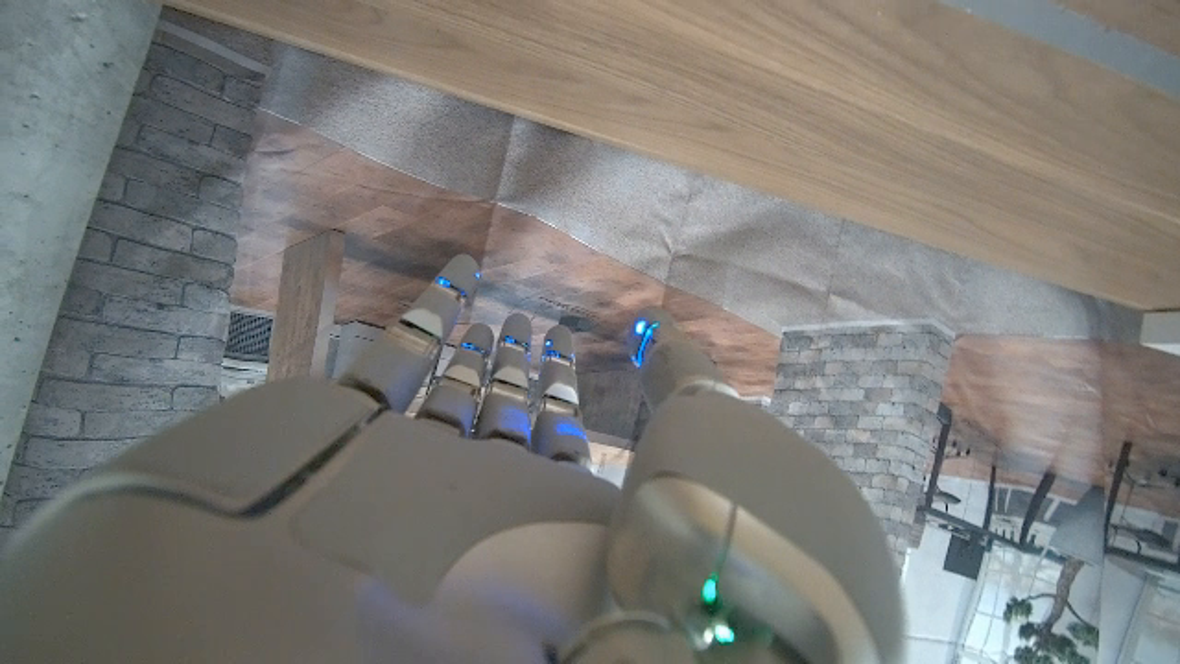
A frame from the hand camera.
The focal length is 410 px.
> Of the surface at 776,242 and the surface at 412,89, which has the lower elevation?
surface at 412,89
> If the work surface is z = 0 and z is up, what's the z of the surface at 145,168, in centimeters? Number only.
14.5
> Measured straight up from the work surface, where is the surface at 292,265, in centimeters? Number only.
19.4
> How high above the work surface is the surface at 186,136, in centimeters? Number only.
10.9
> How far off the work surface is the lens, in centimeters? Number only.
22.2
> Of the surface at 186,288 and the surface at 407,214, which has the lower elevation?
surface at 407,214
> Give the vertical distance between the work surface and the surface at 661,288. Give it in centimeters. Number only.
12.4
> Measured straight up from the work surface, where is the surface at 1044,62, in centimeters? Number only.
0.0
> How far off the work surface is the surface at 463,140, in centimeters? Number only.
3.4
